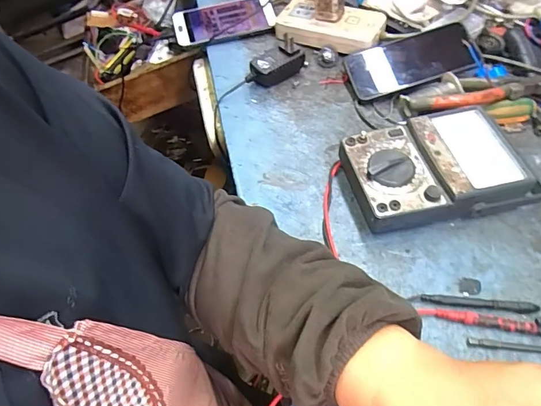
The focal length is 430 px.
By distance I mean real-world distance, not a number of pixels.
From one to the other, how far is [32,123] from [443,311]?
1.127 feet

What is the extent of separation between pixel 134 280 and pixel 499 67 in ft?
1.75

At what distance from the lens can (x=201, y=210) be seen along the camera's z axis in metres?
0.35

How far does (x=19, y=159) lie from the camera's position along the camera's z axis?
0.21 metres

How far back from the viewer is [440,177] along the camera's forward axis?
419 mm

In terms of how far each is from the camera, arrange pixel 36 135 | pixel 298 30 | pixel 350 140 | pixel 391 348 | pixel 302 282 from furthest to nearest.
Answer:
pixel 298 30 > pixel 350 140 > pixel 302 282 > pixel 391 348 > pixel 36 135

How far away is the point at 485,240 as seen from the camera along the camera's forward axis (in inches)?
16.72

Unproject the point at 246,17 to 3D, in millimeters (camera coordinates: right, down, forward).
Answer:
(-37, -283, 652)

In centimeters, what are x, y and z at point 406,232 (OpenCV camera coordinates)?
(14.0, 3.0, 43.4)

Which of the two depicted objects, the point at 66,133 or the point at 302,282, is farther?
the point at 302,282

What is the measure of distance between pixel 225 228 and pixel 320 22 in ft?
1.30

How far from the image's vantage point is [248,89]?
577 mm

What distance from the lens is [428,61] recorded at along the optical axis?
0.54 metres

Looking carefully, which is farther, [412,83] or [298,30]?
[298,30]

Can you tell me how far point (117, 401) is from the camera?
247mm

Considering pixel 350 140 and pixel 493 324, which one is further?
pixel 350 140

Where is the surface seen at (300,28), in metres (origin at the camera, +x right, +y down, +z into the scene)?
(0.044, -0.253, 0.618)

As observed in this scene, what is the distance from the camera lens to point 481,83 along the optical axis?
0.53 metres

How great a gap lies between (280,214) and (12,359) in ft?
0.96

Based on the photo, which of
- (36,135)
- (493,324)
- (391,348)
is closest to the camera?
(36,135)

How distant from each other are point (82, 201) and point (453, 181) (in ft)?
1.09

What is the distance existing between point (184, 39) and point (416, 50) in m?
0.34

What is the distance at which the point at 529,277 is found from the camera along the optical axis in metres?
0.40
